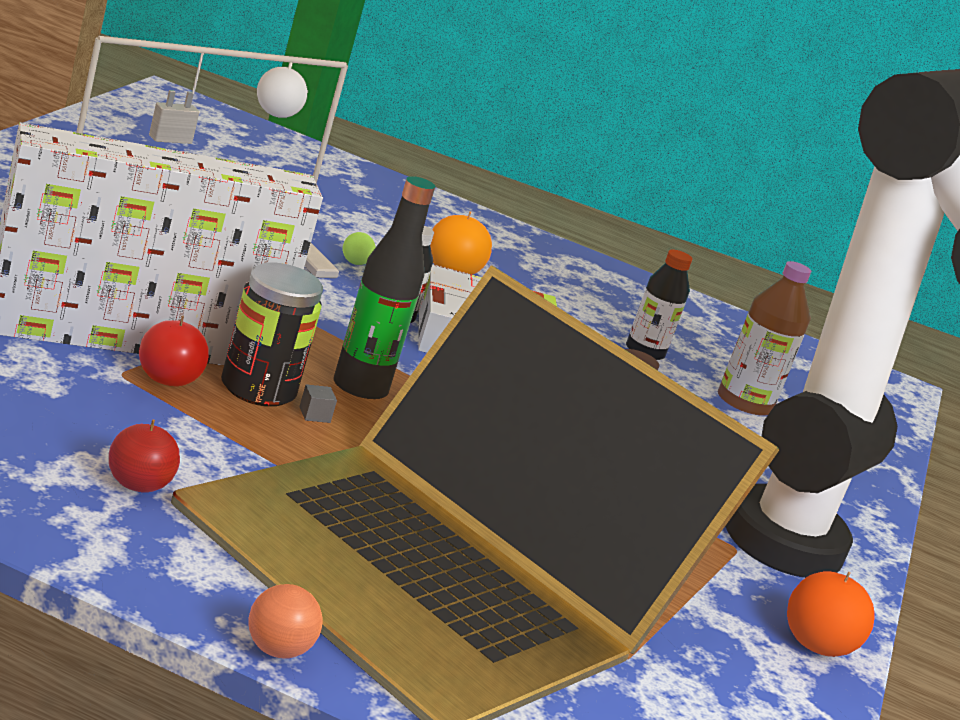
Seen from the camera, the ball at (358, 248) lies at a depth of 6.7 feet.
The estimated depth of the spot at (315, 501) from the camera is 5.0 feet.
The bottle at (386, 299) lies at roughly 5.6 feet from the camera.
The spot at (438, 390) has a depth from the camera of 5.4 feet.
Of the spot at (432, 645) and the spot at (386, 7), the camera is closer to the spot at (432, 645).
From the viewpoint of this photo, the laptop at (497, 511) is 5.1 feet away.
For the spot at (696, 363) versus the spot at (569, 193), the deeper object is the spot at (569, 193).
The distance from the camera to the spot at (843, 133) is 14.6 feet.
